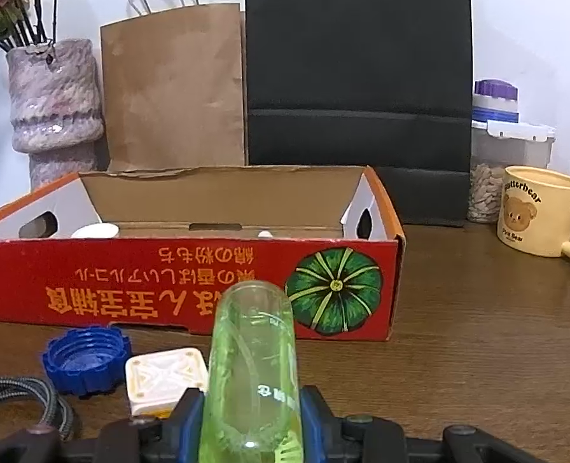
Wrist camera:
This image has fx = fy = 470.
(1) Please report the distance between the lens and the red cardboard box at (173,285). I need it in inches.
Solution: It's roughly 11.6 inches from the lens.
(2) I'm checking: pixel (236,67) further than 12 inches from the camera? Reply YES or NO.
Solution: YES
(3) Who is nearer to the camera, the brown paper bag at (173,87) or the bear mug at (543,211)?
Solution: The bear mug is closest.
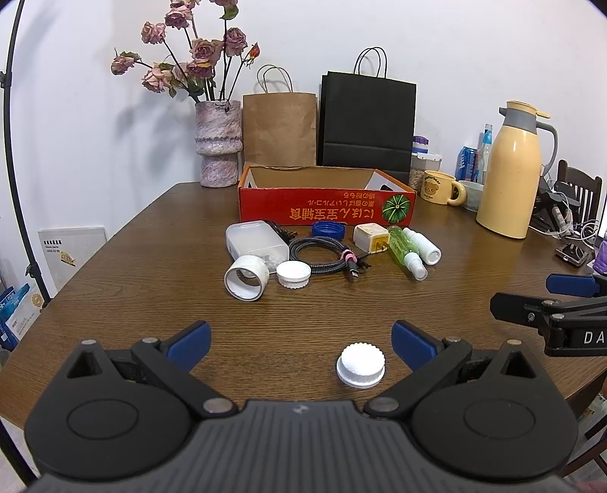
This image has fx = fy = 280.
(4) Please report the distance between the lens and the blue cap at (328,230). I need it in inches.
Solution: It's roughly 18.1 inches from the lens.
(5) I'm checking: the small white bottle at (423,245) further than 30 inches from the camera? Reply YES or NO.
Solution: NO
(6) Who is nearer to the camera, the wooden counter at (152,303) or the red cardboard box at (326,207)?
Solution: The wooden counter is closest.
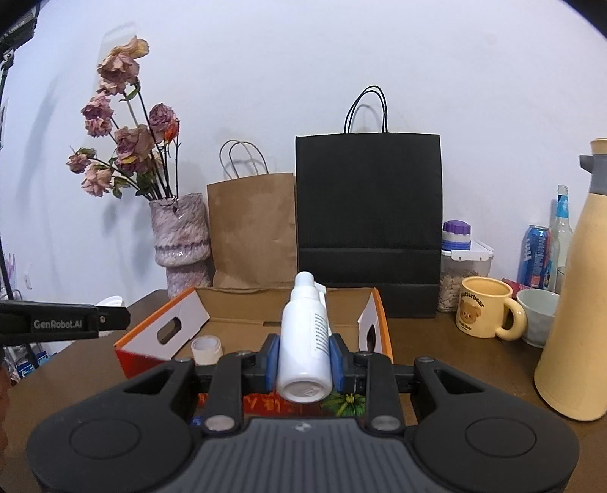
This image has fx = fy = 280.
(7) Please report the distance between the lens and the grey bowl at (539,315). I need it in inches.
Solution: It's roughly 12.3 inches from the lens.
(8) I'm checking: the white spray bottle at (305,341) further than 9 inches from the camera? Reply YES or NO.
Solution: NO
(9) Who is nearer to the camera, the yellow mug at (484,307) or pixel (107,253)?
Solution: The yellow mug at (484,307) is closest.
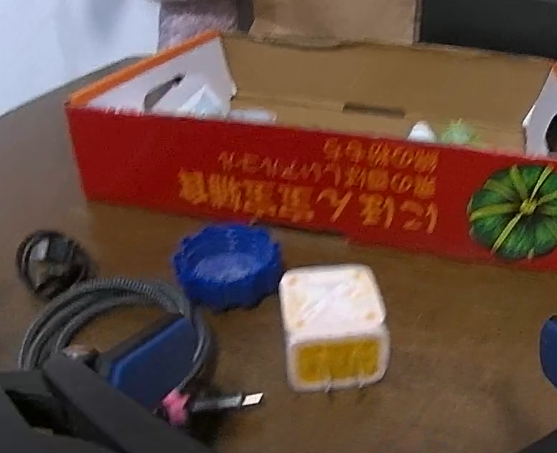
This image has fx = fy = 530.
(10) Please report the distance between the lens and the white cube charger at (334,327). I need it in inches.
Solution: It's roughly 7.9 inches from the lens.
(11) I'm checking: the blue ribbed cap at (228,264) further than 8 inches from the camera? Reply YES or NO.
Solution: YES
(12) Who is nearer to the camera, pixel (362,385) or pixel (212,217)?
Solution: Pixel (362,385) is closest.
